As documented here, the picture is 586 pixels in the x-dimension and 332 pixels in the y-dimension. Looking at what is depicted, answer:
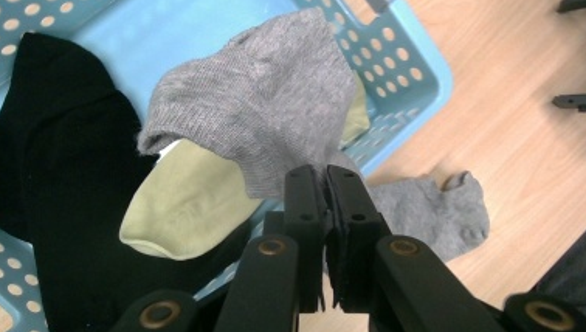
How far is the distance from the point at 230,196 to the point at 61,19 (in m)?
0.16

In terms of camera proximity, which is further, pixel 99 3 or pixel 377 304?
pixel 99 3

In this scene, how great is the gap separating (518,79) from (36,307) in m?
0.41

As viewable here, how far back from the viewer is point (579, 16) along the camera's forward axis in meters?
0.32

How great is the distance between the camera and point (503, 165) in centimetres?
30.5

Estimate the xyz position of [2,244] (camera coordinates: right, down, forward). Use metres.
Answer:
(-0.193, 0.052, 0.217)

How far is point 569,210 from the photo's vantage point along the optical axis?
0.32 metres

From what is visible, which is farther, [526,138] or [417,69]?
[526,138]

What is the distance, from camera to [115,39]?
0.24 m

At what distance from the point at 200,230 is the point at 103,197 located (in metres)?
0.07

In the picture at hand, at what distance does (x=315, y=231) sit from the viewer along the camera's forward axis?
7.8 centimetres

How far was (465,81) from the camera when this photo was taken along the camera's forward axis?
0.976 feet

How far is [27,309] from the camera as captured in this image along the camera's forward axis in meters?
0.20

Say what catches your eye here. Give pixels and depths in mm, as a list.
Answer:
- black sock (51, 188): 224 mm
- pale yellow sock (183, 202): 245 mm

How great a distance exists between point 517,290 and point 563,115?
6.62 inches

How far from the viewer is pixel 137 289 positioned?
23.3 centimetres

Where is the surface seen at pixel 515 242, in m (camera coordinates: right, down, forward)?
(0.203, 0.070, 0.308)

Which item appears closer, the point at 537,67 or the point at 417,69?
the point at 417,69
